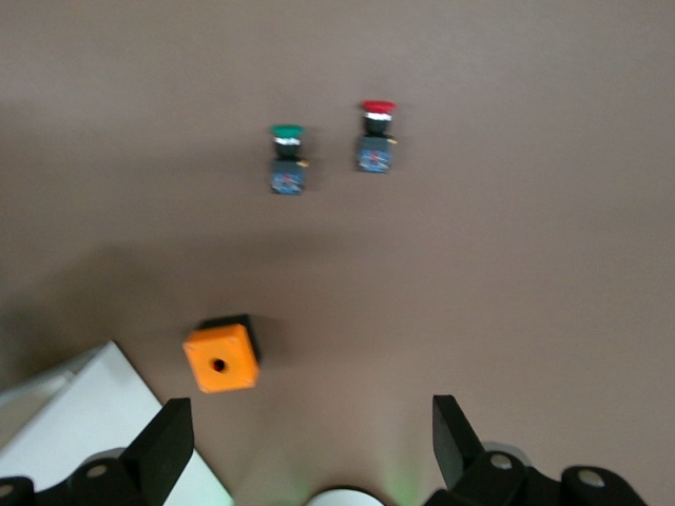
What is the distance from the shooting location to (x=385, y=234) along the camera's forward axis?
53.2cm

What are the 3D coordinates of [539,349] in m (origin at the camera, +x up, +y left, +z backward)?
(-0.136, -0.286, -0.583)

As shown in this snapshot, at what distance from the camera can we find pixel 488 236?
52.7 centimetres

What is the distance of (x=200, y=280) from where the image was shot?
0.568 meters

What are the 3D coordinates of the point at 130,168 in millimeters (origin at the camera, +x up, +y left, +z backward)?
(110, 267, -515)

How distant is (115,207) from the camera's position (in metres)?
0.535

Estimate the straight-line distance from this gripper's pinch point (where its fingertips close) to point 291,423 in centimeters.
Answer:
53.5

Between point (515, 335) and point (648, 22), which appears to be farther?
point (515, 335)

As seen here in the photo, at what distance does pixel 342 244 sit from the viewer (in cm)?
53.9

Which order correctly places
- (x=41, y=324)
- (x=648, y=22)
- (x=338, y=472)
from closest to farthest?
(x=648, y=22) < (x=41, y=324) < (x=338, y=472)

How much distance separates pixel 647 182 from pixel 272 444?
65.3 cm

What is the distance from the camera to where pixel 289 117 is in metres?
0.485

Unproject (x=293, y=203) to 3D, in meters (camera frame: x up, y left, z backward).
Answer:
(0.065, 0.059, -0.523)

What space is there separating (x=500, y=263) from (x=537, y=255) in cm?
4.8

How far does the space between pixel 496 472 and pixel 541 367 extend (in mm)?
567

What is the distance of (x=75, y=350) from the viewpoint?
24.34 inches

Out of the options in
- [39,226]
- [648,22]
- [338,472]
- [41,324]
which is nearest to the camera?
[648,22]

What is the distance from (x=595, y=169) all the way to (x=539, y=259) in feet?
0.420

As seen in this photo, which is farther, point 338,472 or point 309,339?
point 338,472

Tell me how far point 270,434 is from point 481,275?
418 mm

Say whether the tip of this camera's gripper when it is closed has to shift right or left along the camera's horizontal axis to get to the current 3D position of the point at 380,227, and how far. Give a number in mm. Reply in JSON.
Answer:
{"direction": "right", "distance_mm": 63}

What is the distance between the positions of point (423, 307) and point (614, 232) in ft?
0.856

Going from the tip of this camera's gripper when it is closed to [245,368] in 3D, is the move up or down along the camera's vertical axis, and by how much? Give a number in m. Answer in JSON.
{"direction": "down", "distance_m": 0.091}

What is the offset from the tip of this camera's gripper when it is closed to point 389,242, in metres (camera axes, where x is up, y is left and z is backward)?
(0.075, -0.076, -0.372)

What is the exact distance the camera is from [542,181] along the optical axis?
499mm

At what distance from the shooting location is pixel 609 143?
48.0 cm
